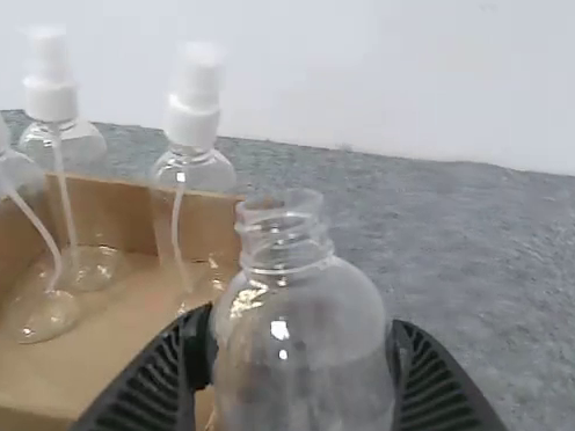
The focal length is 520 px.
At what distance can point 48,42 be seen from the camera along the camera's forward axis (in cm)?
24.6

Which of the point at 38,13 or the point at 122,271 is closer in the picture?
the point at 122,271

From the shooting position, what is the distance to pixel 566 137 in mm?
439

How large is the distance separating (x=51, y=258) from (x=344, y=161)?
0.25 metres

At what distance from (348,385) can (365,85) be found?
1.223 ft

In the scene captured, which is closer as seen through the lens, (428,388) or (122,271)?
(428,388)

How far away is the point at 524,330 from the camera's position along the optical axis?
0.29 metres

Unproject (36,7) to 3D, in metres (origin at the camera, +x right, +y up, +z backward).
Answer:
(-0.215, 0.179, -0.467)

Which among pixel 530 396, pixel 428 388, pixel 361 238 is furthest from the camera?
pixel 361 238

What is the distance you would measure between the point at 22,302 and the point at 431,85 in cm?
34.1

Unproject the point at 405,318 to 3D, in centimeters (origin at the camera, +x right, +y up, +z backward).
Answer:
(6.9, -6.0, -30.1)

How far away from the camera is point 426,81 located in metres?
0.44

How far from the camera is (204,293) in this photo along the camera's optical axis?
30.5 centimetres

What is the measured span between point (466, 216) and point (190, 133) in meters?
0.24

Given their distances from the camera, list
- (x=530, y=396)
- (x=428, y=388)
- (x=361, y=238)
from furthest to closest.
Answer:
(x=361, y=238)
(x=530, y=396)
(x=428, y=388)

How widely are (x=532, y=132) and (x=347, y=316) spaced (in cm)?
39.6

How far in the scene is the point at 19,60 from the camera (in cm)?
49.6

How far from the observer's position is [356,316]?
0.12 metres

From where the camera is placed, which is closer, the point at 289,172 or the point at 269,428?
the point at 269,428

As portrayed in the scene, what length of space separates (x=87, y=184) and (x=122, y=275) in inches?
2.46

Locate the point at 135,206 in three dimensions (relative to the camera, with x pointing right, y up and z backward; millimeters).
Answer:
(-93, 5, -325)

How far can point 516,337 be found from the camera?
0.29 m

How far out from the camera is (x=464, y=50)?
41.7 cm
